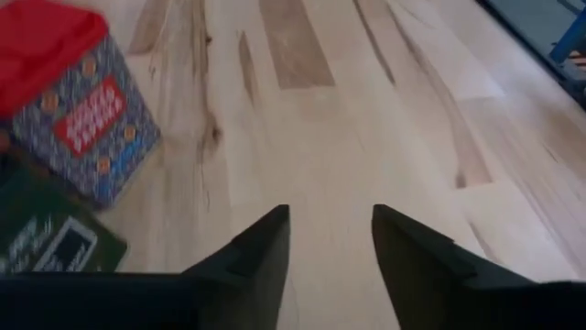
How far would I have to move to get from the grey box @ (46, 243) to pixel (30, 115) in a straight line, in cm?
Approximately 4.6 centimetres.
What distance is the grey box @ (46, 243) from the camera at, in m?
0.099 metres or so.
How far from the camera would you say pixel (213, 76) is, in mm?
Roughly 227 millimetres.
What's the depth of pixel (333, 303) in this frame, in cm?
Estimated at 14.2 centimetres.
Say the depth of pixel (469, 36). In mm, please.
Depth: 278 millimetres.
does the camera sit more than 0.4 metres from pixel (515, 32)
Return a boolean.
False
